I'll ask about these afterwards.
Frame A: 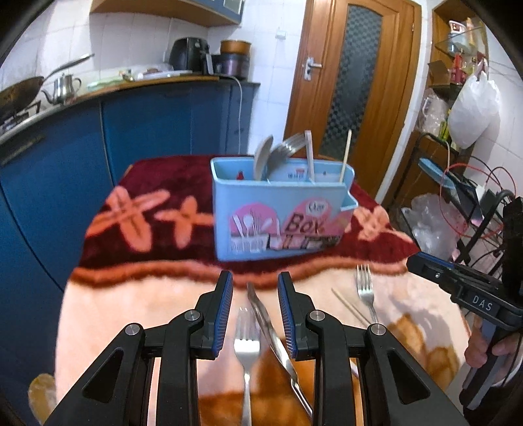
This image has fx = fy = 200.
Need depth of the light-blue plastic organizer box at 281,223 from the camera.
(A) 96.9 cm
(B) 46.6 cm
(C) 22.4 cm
C
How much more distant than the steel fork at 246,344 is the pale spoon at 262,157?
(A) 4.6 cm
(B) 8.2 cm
A
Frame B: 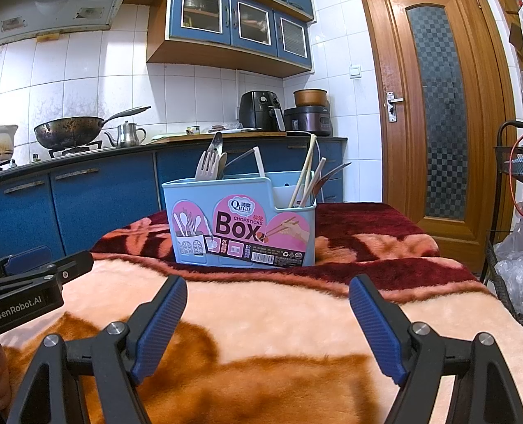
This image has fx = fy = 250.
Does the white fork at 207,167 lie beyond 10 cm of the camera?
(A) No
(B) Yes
B
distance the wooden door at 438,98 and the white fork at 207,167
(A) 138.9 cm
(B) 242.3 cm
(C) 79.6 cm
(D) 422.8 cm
A
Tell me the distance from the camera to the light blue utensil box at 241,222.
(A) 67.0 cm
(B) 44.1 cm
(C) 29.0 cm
C
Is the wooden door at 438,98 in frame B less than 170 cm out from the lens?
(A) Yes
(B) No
A
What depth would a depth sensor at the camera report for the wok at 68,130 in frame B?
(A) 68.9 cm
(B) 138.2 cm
A
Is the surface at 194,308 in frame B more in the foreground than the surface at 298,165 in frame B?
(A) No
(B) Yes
B
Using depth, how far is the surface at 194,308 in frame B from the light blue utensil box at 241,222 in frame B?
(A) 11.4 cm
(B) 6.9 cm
A
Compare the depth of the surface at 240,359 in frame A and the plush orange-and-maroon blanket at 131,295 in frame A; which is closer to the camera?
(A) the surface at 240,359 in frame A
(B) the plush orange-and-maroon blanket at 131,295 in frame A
A
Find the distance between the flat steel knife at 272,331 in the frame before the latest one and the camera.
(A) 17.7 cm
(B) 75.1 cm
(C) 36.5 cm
A
